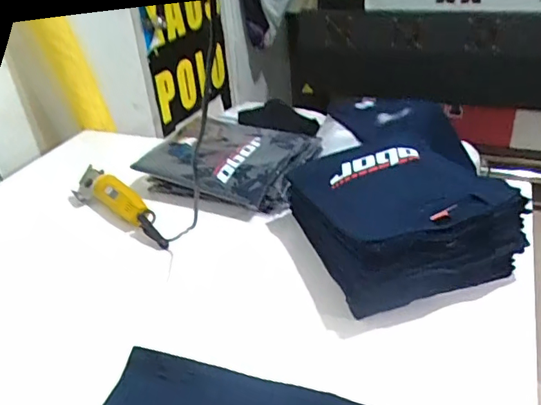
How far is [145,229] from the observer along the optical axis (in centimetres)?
102.7

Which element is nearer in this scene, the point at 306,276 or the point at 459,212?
the point at 459,212

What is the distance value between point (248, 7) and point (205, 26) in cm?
23.0

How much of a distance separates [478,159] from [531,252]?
712mm

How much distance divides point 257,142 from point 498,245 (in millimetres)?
574

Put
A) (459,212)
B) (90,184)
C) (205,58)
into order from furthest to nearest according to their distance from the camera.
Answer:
(205,58) → (90,184) → (459,212)

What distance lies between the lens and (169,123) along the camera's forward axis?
7.295 ft

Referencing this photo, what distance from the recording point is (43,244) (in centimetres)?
116.1

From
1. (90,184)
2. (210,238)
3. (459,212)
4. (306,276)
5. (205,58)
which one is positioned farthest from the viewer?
(205,58)

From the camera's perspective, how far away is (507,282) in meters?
0.843

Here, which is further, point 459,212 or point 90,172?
point 90,172

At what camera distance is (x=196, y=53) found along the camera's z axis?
225.0 cm

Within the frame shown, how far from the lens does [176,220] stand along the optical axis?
3.433 ft

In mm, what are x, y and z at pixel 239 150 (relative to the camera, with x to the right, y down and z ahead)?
(-71, -117, 1153)

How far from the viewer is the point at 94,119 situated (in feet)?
4.943

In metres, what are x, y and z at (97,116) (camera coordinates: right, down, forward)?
(-0.509, -0.253, 1.503)

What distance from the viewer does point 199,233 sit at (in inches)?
41.32

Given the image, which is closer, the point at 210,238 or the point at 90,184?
the point at 210,238

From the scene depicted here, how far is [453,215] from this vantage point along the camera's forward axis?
0.824 m

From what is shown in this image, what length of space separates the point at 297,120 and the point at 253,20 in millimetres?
905

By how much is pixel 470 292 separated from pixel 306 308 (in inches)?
10.64

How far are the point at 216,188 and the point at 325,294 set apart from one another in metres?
0.362

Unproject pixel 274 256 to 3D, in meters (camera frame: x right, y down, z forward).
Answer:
(0.007, 0.105, 0.999)
